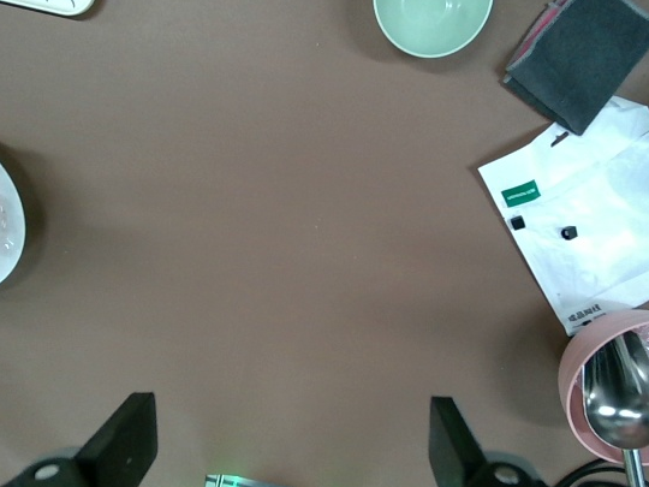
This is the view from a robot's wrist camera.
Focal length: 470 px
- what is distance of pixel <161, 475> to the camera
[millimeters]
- 707 millimeters
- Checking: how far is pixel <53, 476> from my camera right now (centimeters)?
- 10.4 centimeters
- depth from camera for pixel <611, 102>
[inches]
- 20.7 inches
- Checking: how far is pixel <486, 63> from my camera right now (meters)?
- 0.523 meters
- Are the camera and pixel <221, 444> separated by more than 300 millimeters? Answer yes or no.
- yes
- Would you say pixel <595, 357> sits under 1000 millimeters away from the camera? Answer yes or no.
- yes
